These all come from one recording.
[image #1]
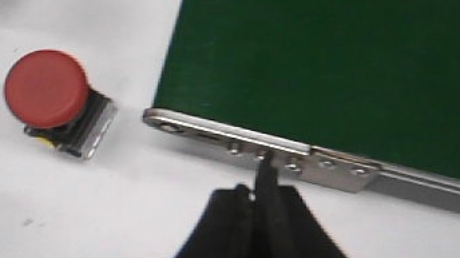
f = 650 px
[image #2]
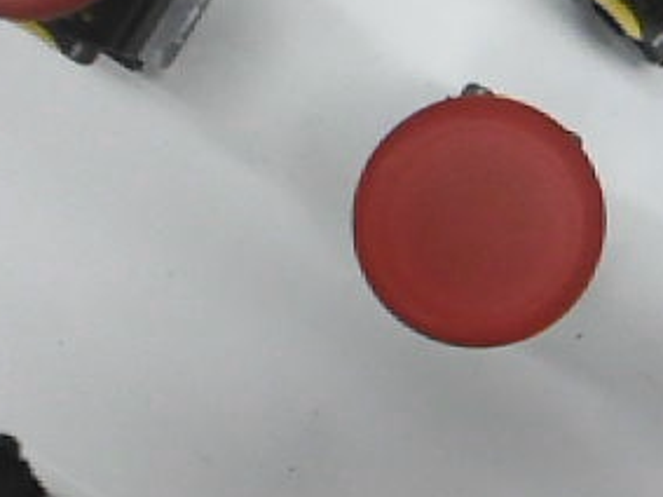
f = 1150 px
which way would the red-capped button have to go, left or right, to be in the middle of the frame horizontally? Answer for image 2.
Left.
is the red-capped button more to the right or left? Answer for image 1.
Left.
